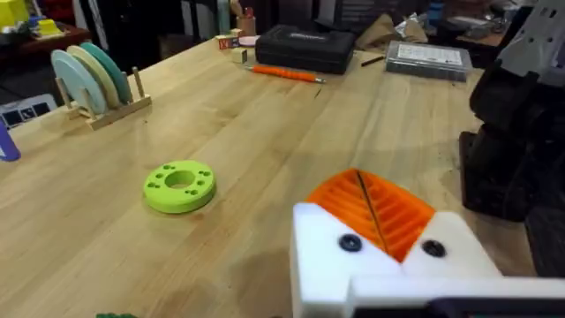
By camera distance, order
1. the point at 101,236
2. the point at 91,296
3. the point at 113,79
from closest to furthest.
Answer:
the point at 91,296
the point at 101,236
the point at 113,79

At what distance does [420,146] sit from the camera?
533 millimetres

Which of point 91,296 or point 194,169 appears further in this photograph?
point 194,169

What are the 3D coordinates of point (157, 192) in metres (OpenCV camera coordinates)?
(-0.150, 0.037, 0.394)

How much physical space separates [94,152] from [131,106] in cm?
13.1

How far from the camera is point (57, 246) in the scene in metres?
0.349

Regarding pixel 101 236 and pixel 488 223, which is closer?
pixel 101 236

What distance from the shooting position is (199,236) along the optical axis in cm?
36.6

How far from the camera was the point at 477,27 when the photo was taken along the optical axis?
1315 mm

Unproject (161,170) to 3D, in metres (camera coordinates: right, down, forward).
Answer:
(-0.159, 0.010, 0.429)

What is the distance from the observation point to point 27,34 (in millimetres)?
1229

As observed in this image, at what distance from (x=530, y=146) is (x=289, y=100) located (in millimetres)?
413

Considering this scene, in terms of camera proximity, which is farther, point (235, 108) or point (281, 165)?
point (235, 108)

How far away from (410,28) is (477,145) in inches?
35.60

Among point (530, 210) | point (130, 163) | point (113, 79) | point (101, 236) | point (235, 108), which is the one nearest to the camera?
point (101, 236)

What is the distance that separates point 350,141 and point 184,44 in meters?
2.430

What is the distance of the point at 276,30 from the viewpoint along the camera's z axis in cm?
86.1

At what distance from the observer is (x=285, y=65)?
80.4 centimetres

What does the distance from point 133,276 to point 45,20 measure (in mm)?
1511

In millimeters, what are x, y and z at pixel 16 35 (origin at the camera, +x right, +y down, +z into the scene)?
(-968, -464, 1180)

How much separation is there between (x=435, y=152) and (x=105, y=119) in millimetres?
558

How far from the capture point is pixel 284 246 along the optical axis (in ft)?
1.177

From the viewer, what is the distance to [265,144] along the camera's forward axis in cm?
52.4
